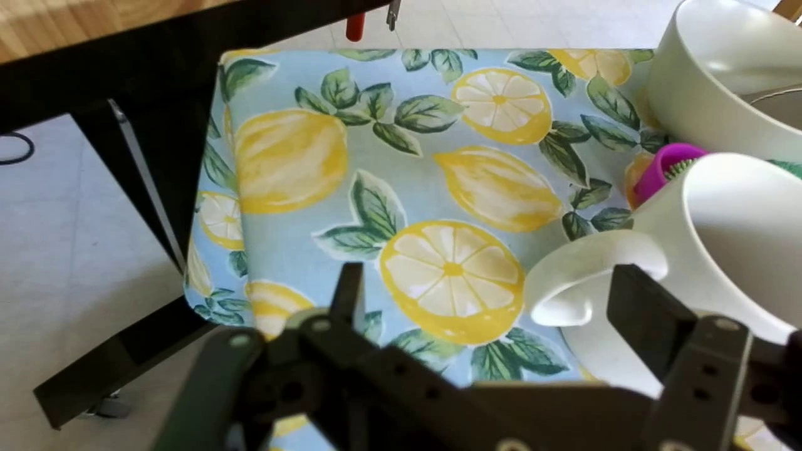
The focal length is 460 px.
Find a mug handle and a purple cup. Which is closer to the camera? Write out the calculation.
Mug handle: at (583, 260), depth ≈ 17.5 cm
Purple cup: at (675, 152), depth ≈ 29.4 cm
Compare the depths: 17.5 < 29.4
Closer to the camera: mug handle
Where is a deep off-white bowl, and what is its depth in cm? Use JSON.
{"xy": [728, 55], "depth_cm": 37.3}
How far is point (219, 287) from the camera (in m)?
0.493
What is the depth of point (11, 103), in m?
0.310
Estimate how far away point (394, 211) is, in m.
0.259
